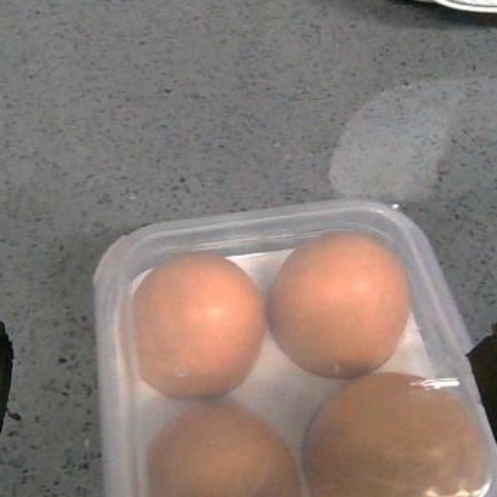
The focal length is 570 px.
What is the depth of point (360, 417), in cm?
14.1
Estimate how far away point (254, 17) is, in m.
0.318
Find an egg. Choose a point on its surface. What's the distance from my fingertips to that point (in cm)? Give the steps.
Where the fingertips would meet: at (238, 344), depth ≈ 10.2 cm
Egg: at (340, 287), depth ≈ 15.7 cm
Forward = object depth − fingertip depth = 15.7 − 10.2 = 5.5 cm
Right of the fingertips ≈ 3.3 cm
Down from the fingertips ≈ -0.4 cm
Straight-line distance = √(forward² + right² + down²) = √(5.5² + 3.3² + (-0.4)²) = 6.4 cm
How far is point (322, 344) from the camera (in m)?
0.160
